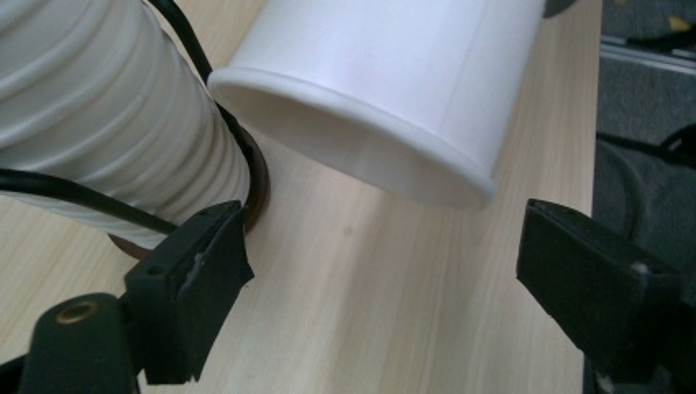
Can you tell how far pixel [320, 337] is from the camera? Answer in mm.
207
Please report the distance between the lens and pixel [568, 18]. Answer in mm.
301
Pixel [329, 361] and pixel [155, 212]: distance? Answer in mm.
123
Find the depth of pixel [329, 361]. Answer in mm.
202
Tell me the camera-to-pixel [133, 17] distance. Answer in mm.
113
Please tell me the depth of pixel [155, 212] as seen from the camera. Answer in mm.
160
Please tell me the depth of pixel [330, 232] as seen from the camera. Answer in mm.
230
